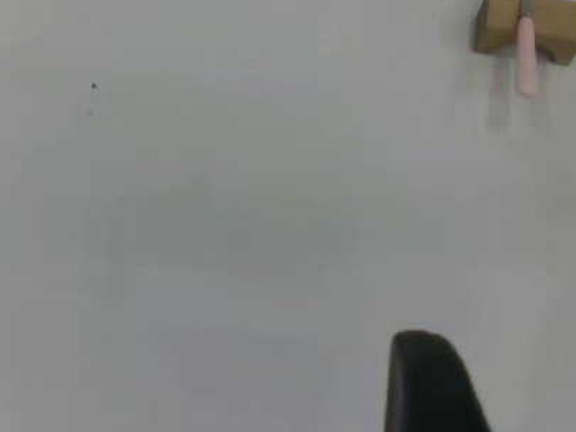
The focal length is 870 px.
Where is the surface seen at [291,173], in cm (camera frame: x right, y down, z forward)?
(0.2, -2.7, 54.4)

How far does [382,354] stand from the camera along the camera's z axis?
1.631 feet

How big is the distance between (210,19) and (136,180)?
0.132m

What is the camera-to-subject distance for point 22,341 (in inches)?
19.18

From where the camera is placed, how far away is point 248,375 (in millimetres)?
487

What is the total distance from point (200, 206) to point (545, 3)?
0.847 feet

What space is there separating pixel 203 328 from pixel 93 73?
0.190 meters

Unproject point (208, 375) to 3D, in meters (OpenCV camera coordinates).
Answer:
(-0.044, 0.089, 0.486)

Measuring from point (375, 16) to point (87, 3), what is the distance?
0.649 ft

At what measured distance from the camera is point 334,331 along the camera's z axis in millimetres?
502

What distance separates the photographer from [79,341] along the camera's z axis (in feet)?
1.606

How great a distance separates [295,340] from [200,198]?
105mm

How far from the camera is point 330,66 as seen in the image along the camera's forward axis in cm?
58.1

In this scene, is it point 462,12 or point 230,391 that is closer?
point 230,391

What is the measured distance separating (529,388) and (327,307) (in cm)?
11.8

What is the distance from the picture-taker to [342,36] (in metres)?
0.592

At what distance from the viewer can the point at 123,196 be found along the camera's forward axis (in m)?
0.530

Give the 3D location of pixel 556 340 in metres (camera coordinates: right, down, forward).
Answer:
(0.151, 0.070, 0.508)

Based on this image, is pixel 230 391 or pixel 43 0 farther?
pixel 43 0

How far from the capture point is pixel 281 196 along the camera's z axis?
0.537m
